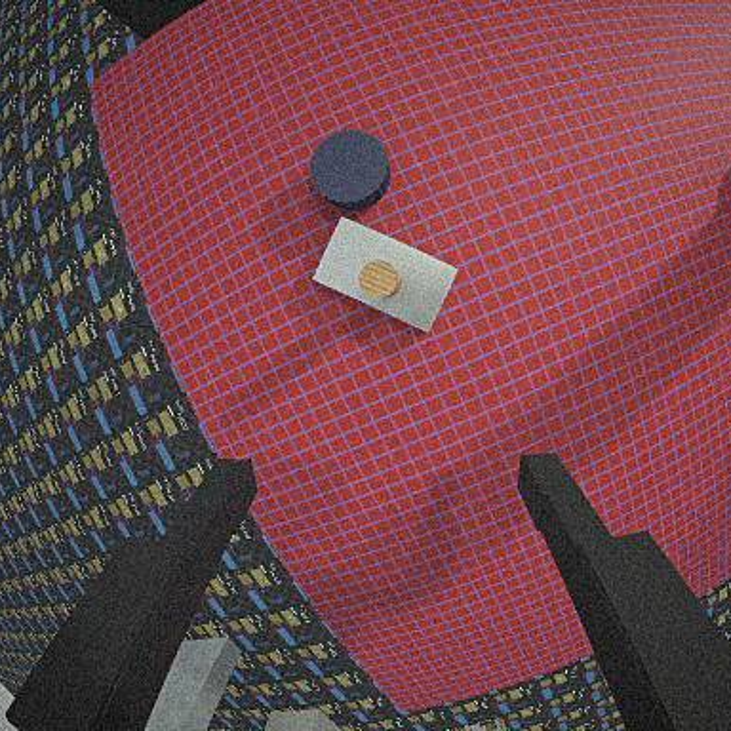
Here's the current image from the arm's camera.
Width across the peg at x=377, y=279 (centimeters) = 1.8
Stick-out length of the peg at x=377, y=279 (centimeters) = 5.6
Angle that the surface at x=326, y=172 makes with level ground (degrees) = 0
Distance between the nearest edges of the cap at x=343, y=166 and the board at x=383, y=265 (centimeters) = 0.6
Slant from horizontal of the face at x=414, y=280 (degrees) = 0
